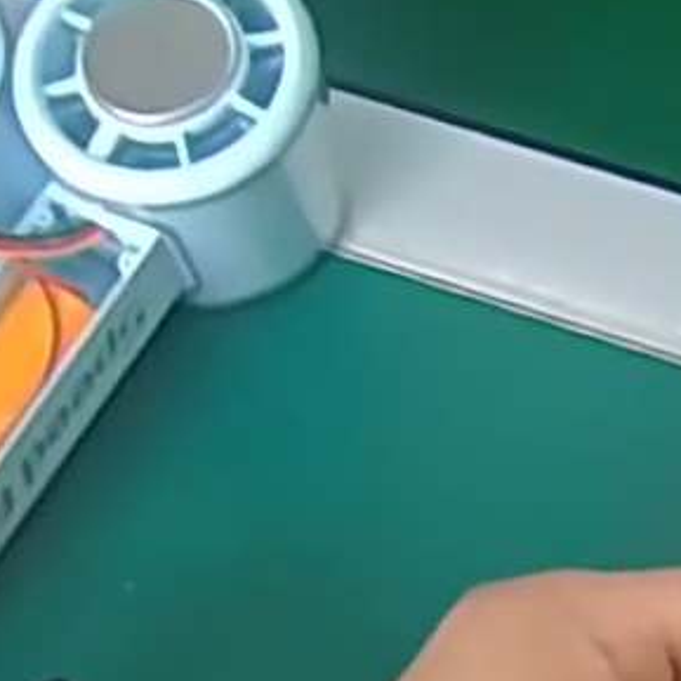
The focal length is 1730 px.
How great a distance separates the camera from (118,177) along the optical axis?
337 mm

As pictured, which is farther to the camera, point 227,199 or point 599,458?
point 599,458

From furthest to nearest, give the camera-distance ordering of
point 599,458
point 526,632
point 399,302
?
point 599,458 → point 399,302 → point 526,632

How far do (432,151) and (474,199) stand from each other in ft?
0.065

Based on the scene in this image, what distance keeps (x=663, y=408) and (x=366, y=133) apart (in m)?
0.136

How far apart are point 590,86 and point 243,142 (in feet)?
2.010

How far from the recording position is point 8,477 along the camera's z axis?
33.9 centimetres

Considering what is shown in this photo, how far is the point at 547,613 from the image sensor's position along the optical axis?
0.888ft

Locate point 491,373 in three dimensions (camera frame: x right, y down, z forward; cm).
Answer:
(4.0, 0.9, 45.6)

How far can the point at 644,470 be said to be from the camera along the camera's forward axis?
486 mm

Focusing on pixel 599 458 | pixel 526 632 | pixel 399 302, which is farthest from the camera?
pixel 599 458

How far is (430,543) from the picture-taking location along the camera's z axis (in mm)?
465

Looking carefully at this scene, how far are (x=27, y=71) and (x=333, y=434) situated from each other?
12.9cm

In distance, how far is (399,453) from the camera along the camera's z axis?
17.68 inches

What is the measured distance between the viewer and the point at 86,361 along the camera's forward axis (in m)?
0.345

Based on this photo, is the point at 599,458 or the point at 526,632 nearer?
the point at 526,632

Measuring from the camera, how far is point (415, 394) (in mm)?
445

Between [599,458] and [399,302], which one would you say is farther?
[599,458]

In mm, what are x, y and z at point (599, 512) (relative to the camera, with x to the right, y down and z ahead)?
(74, 49, 487)

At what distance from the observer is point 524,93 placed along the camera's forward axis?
0.900 meters

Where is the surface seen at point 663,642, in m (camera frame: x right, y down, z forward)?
(0.052, 0.049, 0.274)

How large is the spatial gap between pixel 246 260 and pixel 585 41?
1.941 ft

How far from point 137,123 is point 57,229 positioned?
3.0cm
